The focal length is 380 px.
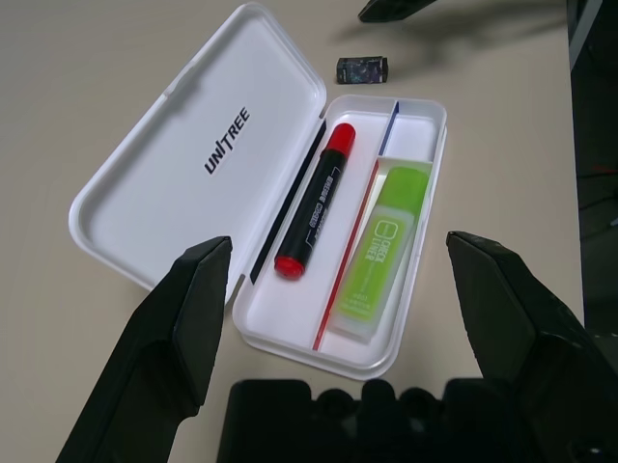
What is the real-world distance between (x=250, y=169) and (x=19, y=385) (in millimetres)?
178

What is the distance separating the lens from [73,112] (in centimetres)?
36.7

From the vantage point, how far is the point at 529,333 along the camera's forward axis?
0.246 feet

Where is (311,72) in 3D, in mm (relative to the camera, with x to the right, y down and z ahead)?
(-1, -123, 289)

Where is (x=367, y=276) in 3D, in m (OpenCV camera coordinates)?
(0.030, 0.024, 0.205)

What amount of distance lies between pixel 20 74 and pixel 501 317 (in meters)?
0.557

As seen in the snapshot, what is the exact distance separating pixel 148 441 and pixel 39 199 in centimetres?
29.6

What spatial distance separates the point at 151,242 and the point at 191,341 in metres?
0.114

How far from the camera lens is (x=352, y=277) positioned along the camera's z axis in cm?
20.6

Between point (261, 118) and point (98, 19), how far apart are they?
41.7cm

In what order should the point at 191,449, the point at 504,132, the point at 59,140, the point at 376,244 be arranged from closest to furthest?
1. the point at 191,449
2. the point at 376,244
3. the point at 504,132
4. the point at 59,140

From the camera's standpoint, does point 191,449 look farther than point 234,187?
No

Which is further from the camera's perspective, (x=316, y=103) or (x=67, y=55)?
(x=67, y=55)

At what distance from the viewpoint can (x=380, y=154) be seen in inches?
10.47

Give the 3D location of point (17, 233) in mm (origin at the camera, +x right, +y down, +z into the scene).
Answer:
(-218, 1, 276)

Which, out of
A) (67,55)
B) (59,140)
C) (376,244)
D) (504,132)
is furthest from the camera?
(67,55)

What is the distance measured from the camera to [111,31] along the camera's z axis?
47.3 centimetres

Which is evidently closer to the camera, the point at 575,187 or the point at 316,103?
the point at 575,187

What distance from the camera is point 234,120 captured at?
0.237 m

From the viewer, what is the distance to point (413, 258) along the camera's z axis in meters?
0.213

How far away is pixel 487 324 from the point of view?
94mm

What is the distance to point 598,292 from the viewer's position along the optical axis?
1.288 ft

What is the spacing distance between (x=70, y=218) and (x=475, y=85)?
11.88 inches
